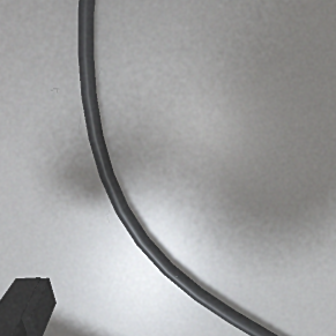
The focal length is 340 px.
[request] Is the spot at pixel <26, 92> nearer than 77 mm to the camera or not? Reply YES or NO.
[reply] NO.
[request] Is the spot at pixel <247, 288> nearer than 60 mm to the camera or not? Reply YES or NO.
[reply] NO.
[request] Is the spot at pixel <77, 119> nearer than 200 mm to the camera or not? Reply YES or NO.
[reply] YES.
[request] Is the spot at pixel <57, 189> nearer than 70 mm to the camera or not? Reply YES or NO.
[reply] NO.
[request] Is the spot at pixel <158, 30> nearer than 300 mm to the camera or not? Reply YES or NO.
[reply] YES.
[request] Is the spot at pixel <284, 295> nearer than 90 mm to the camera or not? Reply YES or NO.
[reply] NO.
